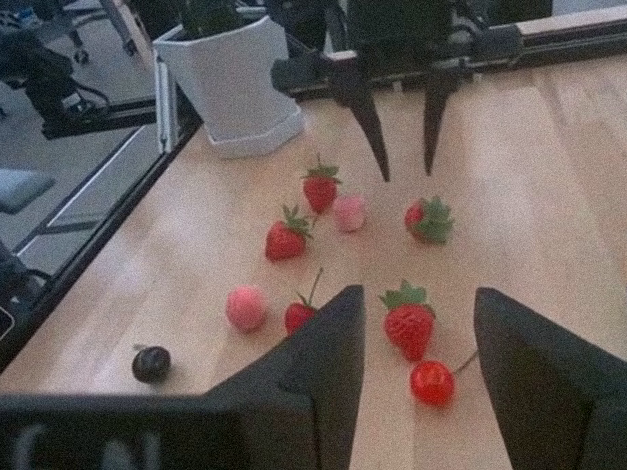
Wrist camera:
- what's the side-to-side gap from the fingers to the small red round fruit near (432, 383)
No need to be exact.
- right by 2 cm
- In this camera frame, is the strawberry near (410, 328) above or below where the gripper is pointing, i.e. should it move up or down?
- down
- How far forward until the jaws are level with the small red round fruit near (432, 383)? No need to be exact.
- 11 cm
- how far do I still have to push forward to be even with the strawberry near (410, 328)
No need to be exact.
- 15 cm
